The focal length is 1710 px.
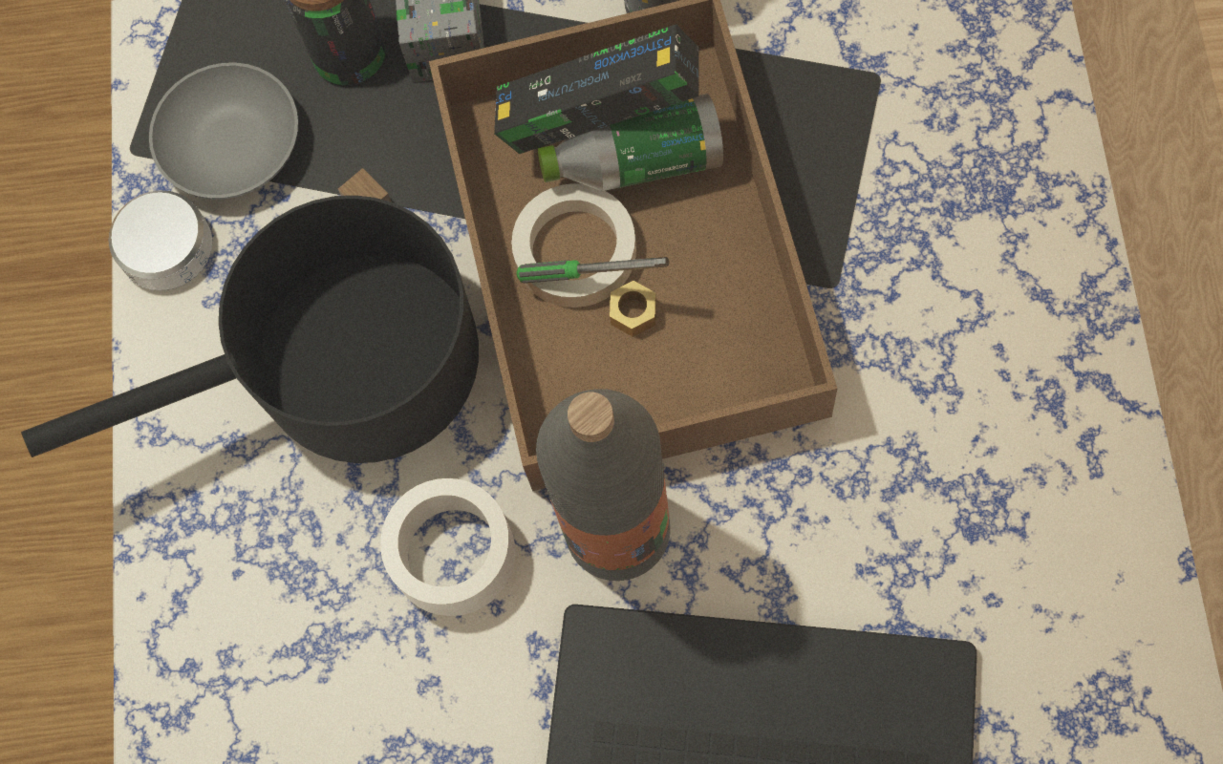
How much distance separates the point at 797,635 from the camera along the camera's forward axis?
1375 mm

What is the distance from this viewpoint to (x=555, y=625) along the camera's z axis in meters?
1.402

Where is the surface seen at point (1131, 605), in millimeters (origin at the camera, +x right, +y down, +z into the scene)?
(419, 180, 1378)

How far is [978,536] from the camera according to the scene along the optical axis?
140.4cm

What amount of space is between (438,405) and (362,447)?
0.072 metres

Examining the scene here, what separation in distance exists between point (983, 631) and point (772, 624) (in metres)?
0.170

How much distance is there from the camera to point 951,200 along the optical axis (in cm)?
150.4

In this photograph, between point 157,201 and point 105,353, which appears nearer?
point 157,201

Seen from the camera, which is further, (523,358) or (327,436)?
(523,358)

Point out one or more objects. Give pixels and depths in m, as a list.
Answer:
- pot (328, 336): 1.494 m
- bowl (224, 131): 1.565 m

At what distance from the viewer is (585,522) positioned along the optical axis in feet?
4.059

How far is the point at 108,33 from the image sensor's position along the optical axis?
8.904ft

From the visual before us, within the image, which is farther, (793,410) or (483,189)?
(483,189)

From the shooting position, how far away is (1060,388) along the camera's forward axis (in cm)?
144.1

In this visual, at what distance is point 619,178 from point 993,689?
524mm

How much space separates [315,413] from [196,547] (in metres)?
0.150

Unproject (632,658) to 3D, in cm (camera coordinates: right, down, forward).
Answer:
(1.7, 22.2, 137.7)

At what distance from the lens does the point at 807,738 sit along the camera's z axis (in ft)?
4.421
